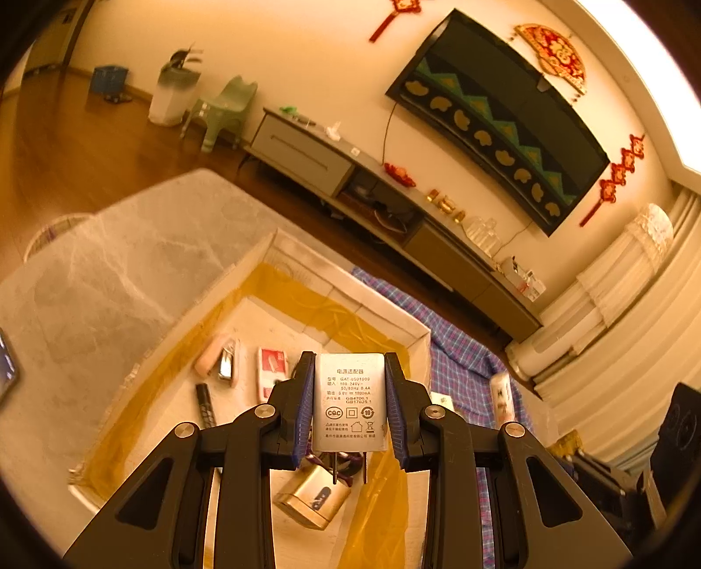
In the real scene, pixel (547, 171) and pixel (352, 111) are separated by 1319 mm, point to point.
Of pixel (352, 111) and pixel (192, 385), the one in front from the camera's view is pixel (192, 385).
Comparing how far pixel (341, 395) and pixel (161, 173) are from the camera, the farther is pixel (161, 173).
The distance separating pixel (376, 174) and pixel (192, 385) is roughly 1375 mm.
